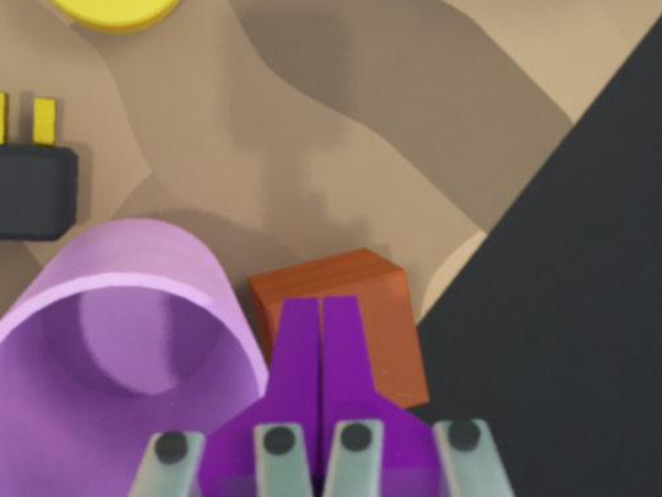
Can you tell me whether the spot at pixel (282, 182) or the spot at pixel (329, 315) is closer to the camera?
Answer: the spot at pixel (329, 315)
How far does the cube located at (378, 312) lie from the point of view of this shot?
Answer: roughly 234 mm
Camera distance of the spot at pixel (108, 259)?
Answer: roughly 175 mm
Say the depth of the mug located at (100, 379).
Answer: roughly 260 mm
How much distance lies between the cube located at (378, 312) and the mug located at (100, 379), point to point?
Answer: roughly 112 mm
What's the distance from my viewpoint to the spot at pixel (634, 463)?
Answer: roughly 1141 mm
Determine the additional camera distance of the spot at pixel (463, 368) over the spot at pixel (504, 28).
Answer: roughly 749 mm
Could you work out the distance between the spot at pixel (108, 259) and the spot at pixel (504, 28)?
Answer: roughly 195 mm
